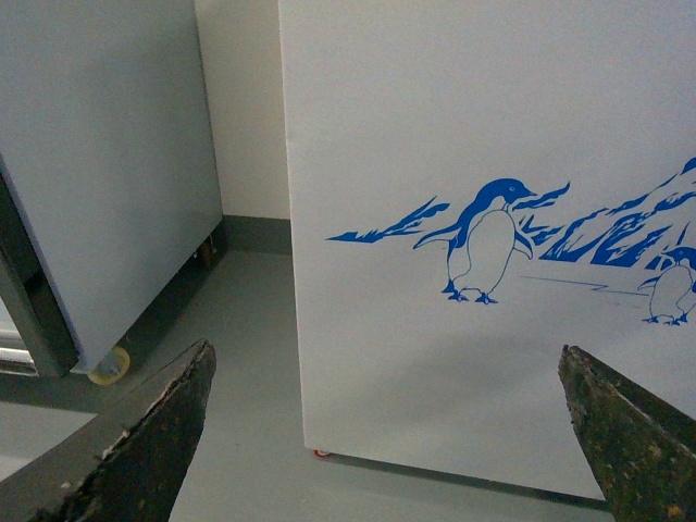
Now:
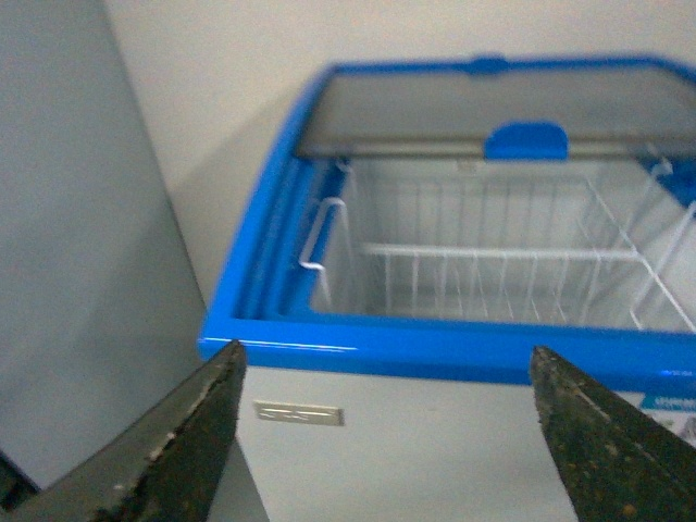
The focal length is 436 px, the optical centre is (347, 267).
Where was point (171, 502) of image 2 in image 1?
on the gripper
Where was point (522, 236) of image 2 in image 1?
hidden
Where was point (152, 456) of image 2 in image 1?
on the gripper
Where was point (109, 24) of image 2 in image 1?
out of view
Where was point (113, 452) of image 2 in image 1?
on the gripper
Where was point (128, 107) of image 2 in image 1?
[194, 60]
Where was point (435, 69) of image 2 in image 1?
hidden
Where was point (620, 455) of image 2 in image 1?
on the gripper
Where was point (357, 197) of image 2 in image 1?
hidden
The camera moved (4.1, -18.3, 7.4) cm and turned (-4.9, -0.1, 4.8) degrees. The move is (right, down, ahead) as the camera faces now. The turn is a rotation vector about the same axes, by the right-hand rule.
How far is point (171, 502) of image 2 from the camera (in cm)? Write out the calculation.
Same point in image 1: it moves with the camera, so can't triangulate
Depth ~ 6.8 cm
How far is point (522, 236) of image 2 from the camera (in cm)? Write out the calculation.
Same point in image 1: hidden, so can't triangulate
Depth ~ 79.2 cm
